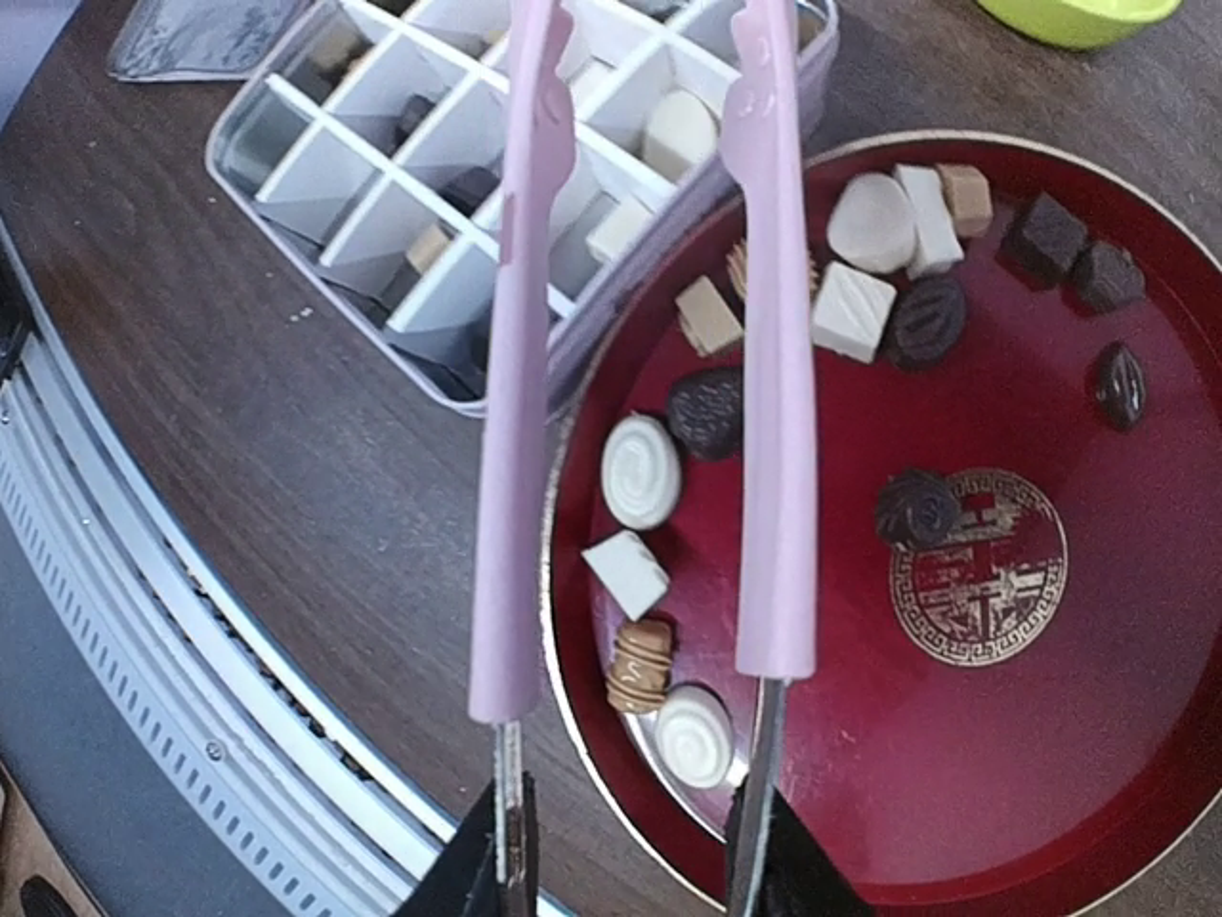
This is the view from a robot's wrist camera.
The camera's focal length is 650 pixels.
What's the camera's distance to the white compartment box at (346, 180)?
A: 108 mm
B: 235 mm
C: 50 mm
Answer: B
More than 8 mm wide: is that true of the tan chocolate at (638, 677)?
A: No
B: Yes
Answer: B
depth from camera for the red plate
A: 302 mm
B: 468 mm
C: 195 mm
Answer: C
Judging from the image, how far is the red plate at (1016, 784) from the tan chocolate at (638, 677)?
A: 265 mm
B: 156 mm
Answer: B
